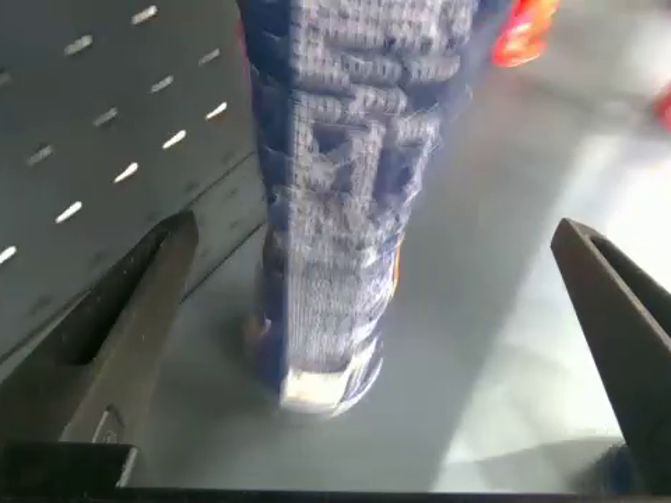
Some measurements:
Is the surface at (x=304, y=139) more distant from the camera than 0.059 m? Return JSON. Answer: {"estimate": true}
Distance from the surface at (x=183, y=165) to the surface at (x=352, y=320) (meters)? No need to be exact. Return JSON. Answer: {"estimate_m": 0.10}
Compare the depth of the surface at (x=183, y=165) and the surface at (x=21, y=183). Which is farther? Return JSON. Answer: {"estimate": "surface at (x=183, y=165)"}
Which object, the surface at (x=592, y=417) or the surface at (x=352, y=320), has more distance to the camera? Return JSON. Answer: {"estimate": "surface at (x=592, y=417)"}
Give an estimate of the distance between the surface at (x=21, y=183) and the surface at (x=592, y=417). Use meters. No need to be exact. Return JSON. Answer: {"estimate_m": 0.26}
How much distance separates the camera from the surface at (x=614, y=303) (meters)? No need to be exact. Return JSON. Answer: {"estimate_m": 0.10}
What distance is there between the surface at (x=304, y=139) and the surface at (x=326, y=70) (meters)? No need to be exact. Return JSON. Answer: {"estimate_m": 0.02}
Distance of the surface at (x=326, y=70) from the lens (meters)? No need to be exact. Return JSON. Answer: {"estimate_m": 0.09}
